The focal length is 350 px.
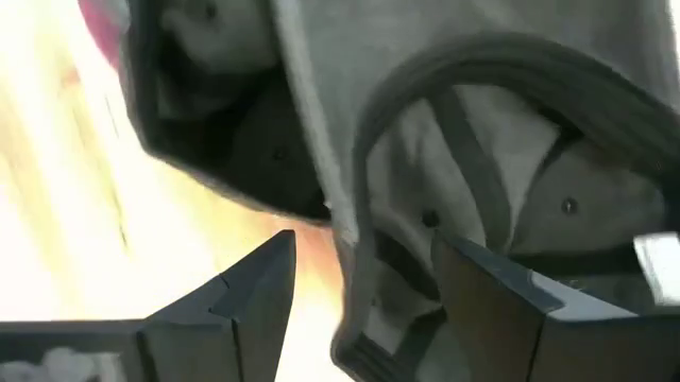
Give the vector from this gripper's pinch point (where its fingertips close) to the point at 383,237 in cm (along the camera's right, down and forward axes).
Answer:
(1.4, 0.7, 8.5)

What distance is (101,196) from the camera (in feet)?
0.745

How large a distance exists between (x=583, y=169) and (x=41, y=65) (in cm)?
34.0

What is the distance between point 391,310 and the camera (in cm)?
20.7

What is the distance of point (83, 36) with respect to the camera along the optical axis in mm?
226

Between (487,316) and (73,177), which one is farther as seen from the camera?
(73,177)

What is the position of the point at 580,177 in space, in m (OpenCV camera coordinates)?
(0.132, -0.008, 0.186)

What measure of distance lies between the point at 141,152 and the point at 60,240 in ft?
0.266

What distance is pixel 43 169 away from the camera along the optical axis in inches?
8.96

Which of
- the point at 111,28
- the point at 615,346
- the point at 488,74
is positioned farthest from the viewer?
the point at 111,28

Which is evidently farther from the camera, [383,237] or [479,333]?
[383,237]

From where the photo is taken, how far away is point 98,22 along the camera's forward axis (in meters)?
0.223

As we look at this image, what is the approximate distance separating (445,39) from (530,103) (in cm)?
5.9

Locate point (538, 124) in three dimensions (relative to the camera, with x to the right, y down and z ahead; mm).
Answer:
(105, -36, 181)

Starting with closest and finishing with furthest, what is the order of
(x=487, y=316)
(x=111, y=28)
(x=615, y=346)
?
(x=615, y=346), (x=487, y=316), (x=111, y=28)

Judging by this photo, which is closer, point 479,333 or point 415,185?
point 479,333

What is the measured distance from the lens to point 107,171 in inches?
8.93

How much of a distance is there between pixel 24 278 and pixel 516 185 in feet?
1.030

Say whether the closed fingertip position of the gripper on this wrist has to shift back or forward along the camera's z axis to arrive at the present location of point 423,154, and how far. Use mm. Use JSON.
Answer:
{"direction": "forward", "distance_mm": 74}

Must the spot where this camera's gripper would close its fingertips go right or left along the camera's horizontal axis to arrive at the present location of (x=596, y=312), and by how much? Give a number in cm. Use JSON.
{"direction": "right", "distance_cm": 3.4}

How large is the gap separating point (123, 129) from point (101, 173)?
1.28 inches

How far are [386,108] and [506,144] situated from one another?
69 mm

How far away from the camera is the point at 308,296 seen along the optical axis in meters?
0.225

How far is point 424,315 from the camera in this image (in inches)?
8.21

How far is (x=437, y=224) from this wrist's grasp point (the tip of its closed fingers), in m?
0.090

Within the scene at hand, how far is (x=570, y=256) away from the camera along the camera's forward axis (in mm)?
190

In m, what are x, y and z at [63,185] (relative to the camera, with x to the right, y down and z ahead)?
(-0.184, -0.004, 0.227)
